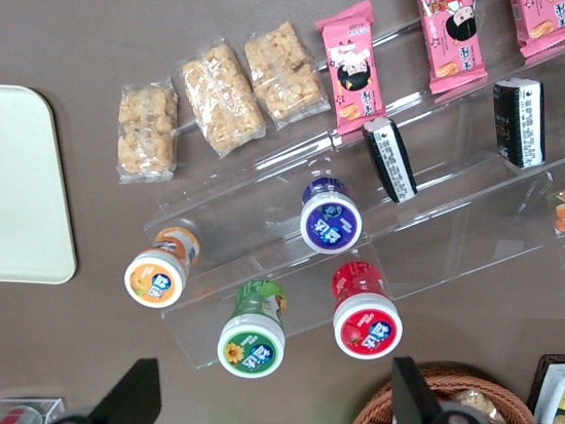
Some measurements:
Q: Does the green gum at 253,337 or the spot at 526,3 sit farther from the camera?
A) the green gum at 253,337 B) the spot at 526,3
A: B
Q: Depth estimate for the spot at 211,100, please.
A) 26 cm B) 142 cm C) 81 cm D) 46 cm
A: D
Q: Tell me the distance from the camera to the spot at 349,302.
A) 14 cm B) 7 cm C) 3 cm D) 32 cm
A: D
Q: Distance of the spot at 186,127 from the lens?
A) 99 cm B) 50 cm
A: B
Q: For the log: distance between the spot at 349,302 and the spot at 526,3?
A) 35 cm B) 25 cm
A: A
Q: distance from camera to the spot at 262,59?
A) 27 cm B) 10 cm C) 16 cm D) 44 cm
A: D
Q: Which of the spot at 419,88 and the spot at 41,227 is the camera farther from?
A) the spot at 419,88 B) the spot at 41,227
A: B
